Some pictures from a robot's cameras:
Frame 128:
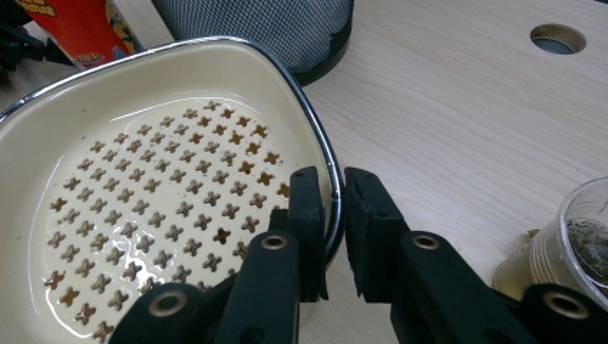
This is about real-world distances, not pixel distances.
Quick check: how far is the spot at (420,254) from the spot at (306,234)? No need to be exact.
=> around 3 centimeters
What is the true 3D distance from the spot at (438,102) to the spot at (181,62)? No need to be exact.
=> around 23 centimeters
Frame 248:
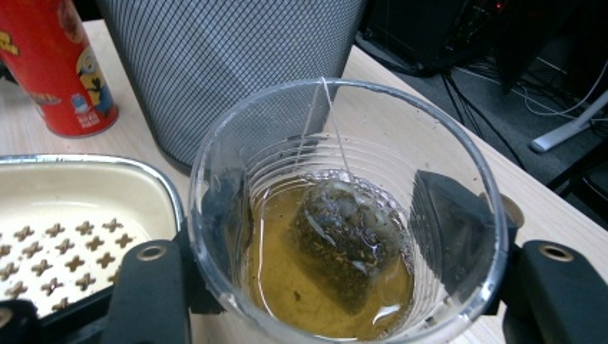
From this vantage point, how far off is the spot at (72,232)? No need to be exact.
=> around 15 centimeters
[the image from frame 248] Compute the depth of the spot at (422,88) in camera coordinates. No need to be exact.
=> around 162 centimeters
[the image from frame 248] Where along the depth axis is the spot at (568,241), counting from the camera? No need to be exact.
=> around 32 centimeters
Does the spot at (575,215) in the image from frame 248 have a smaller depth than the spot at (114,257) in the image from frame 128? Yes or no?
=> no
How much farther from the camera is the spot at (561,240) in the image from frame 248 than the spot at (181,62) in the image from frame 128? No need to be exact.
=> 15 centimeters
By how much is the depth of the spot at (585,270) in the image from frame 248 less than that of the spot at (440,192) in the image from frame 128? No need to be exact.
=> 18 centimeters
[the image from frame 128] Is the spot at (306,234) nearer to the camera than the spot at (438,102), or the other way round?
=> the spot at (306,234)
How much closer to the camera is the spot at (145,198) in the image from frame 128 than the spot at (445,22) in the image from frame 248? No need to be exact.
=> 133 centimeters
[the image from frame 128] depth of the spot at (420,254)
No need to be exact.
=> around 7 centimeters
